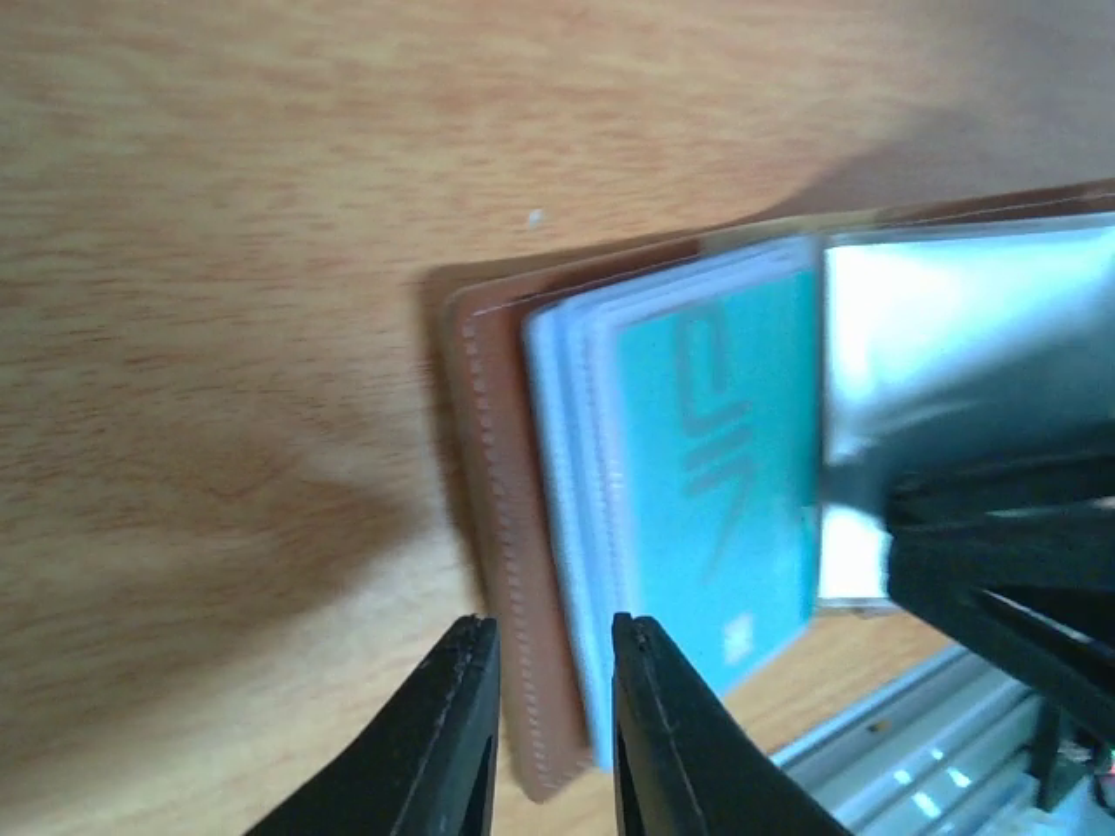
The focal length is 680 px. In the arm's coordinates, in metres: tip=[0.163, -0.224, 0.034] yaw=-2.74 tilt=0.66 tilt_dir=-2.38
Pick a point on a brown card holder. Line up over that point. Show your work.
Brown card holder: at (485, 314)
Where the gripper would land: (456, 574)
Error right in the image ≈ 0.006 m
Error up in the image ≈ 0.044 m
Image right, in the arm's axes = (cos(yaw), sin(yaw)) = (cos(-2.74), sin(-2.74)) = (-0.920, -0.391)
Image up, in the arm's axes = (-sin(yaw), cos(yaw)) = (0.391, -0.920)
Move = error right × image right + error up × image up = 0.006 × (-0.920, -0.391) + 0.044 × (0.391, -0.920) = (0.012, -0.043) m
New position = tip + move = (0.163, -0.224) + (0.012, -0.043) = (0.175, -0.267) m
Distance to move = √(0.012² + (-0.043)²) = 0.045 m
Lined up already (within 0.02 m)? 0.045 ≥ 0.02, so no
